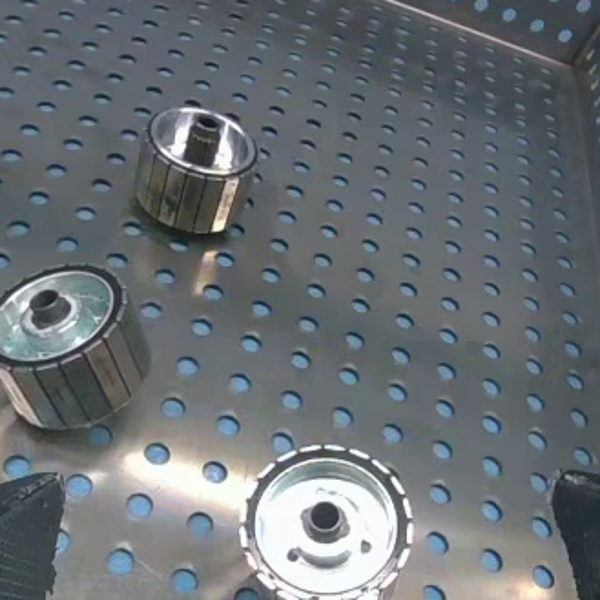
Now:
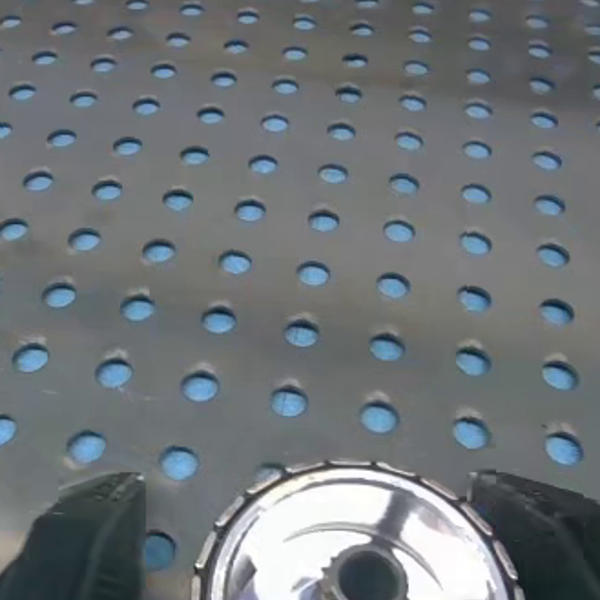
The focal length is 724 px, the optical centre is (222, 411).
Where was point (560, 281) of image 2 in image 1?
[293, 109]
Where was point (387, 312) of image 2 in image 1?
[207, 102]
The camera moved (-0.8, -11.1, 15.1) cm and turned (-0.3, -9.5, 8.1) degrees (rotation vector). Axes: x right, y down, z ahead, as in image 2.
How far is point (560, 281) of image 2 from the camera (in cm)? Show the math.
Same point in image 1: (293, 109)
Lens distortion: small
Without the rotation = (293, 109) rotated by (0.3, 9.5, -8.1) degrees = (372, 81)
Shift in y = 81 - 281 = -200 px
Pixels from centre = 81 - 411 = -330 px
Depth = (focal length * move down - pixels from centre * move ahead) / shift = (724 * (-11.1) - (-330) * 15.1) / (-200) = (-8036.4 - (-4983)) / (-200) = -3053.4 / (-200) = 15.3 cm
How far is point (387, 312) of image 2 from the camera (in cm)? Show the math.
Same point in image 1: (207, 102)
Lens distortion: small
Without the rotation = (207, 102) rotated by (0.3, 9.5, -8.1) degrees = (283, 93)
Shift in y = 93 - 312 = -219 px
Pixels from centre = 93 - 411 = -318 px
Depth = (focal length * move down - pixels from centre * move ahead) / shift = (724 * (-11.1) - (-318) * 15.1) / (-219) = (-8036.4 - (-4801.8)) / (-219) = -3234.6 / (-219) = 14.8 cm
